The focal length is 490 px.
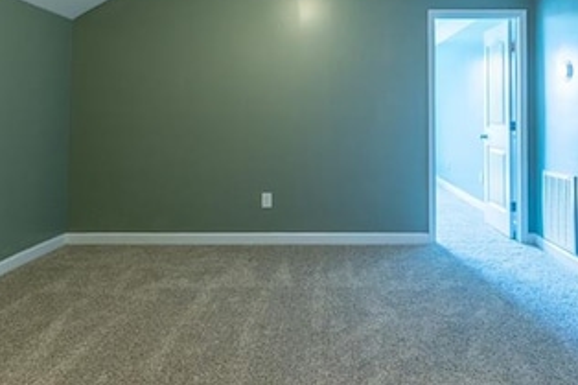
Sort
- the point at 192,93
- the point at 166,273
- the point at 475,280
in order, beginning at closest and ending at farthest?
the point at 475,280 < the point at 166,273 < the point at 192,93

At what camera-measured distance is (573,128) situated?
3.06 meters

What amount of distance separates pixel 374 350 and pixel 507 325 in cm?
74

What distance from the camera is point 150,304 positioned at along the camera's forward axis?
10.00ft

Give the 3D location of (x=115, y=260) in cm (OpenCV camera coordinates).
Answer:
(-121, 48, 402)

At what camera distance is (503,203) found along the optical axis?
4264mm

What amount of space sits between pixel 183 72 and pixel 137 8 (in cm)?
65

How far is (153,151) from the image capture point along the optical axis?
441 cm

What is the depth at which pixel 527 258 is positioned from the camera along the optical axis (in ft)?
11.3

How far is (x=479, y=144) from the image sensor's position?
5436 mm

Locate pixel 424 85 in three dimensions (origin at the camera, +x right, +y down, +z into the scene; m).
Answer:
(1.15, -0.90, 3.91)

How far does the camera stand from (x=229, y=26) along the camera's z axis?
4198mm

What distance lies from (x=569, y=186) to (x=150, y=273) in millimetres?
2981

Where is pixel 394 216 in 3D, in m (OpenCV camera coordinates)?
(0.92, 0.20, 4.09)

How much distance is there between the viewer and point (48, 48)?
4.20 meters

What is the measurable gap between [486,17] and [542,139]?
1130 millimetres

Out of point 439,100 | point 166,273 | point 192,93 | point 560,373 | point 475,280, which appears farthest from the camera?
point 439,100

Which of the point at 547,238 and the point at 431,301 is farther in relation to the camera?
the point at 547,238

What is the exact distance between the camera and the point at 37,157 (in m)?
4.17

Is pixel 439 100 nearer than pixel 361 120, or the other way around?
pixel 361 120

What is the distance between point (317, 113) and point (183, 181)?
1.26 m

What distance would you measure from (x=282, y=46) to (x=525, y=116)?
212cm

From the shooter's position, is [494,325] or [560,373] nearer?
[560,373]
